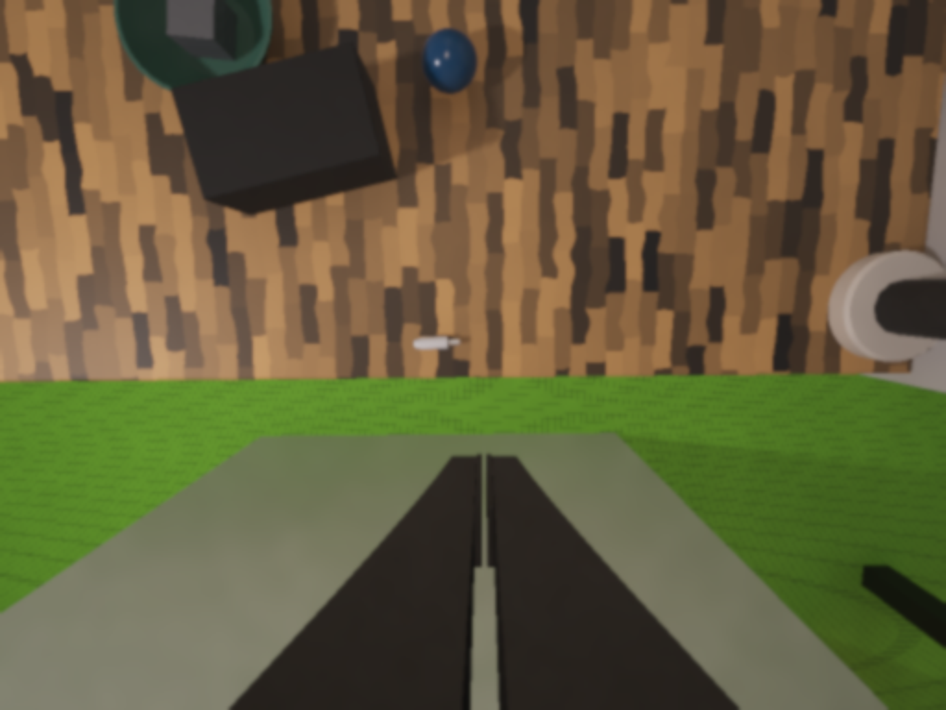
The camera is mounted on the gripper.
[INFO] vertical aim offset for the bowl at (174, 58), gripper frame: up 23.2 centimetres
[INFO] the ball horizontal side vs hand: left
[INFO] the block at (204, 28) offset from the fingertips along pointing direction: 23.9 centimetres
